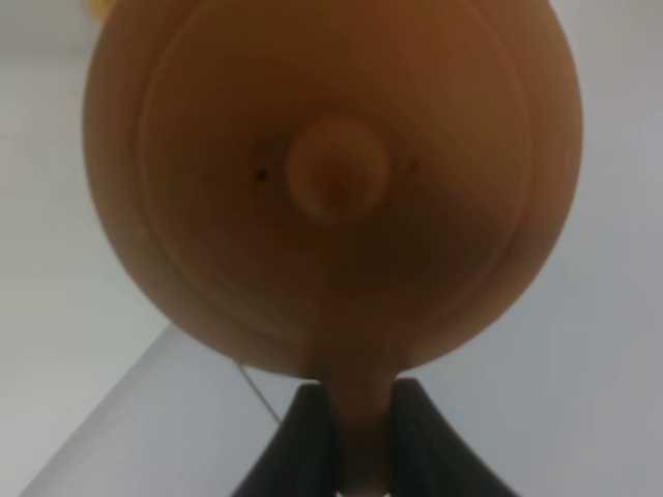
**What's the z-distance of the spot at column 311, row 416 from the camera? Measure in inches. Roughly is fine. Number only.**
4

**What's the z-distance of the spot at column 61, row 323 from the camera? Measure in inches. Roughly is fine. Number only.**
13

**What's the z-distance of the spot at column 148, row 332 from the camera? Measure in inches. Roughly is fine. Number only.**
17

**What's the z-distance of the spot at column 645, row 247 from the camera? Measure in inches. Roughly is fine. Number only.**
15

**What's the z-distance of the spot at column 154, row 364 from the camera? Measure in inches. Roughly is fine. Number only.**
19

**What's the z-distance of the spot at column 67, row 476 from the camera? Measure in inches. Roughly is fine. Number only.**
21

